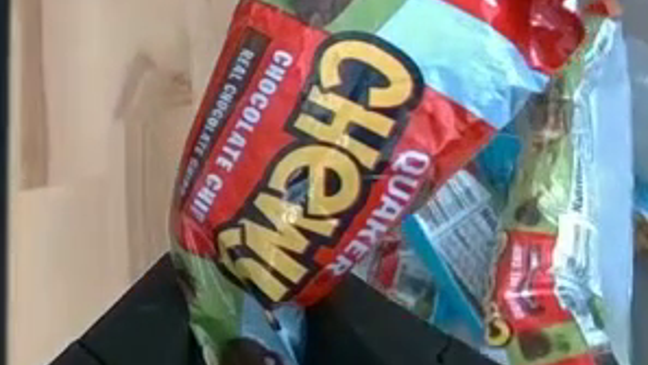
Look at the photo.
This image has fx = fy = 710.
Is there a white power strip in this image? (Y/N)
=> N
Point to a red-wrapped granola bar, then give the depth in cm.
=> (369, 106), 8.0 centimeters
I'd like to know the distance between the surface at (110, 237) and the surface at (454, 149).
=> 24.8 centimeters
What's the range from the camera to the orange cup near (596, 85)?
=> I can't spot any orange cup.
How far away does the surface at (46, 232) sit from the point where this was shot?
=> 30.9 centimeters
